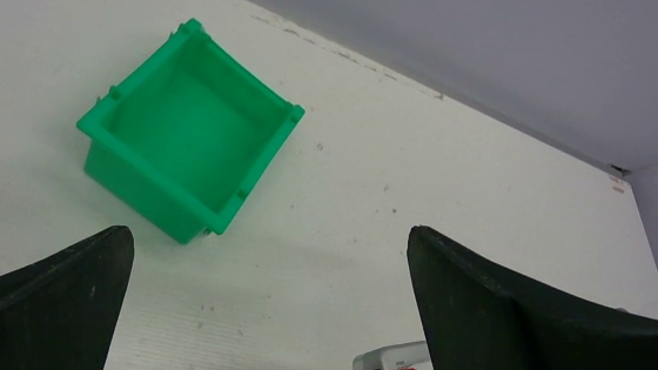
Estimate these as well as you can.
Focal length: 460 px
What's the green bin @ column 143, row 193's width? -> 12 centimetres.
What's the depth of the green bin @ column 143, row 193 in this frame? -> 34 centimetres.
